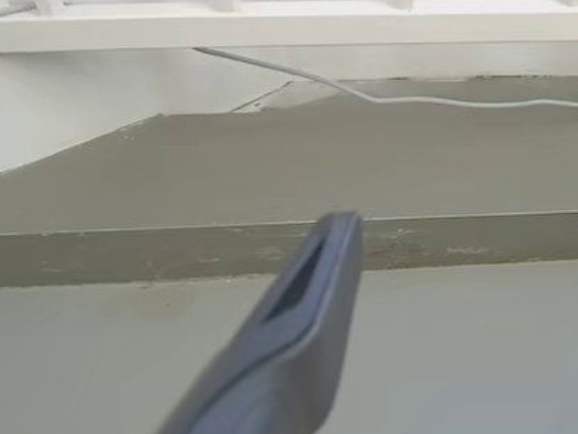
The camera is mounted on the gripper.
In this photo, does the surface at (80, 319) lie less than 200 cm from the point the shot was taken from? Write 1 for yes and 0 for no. 1
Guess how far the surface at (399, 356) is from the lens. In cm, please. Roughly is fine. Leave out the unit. 69
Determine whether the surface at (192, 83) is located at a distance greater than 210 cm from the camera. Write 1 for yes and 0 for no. 0
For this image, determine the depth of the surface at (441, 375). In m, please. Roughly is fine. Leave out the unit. 0.66
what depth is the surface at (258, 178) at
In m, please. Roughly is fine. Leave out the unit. 0.84
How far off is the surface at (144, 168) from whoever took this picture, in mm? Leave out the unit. 889
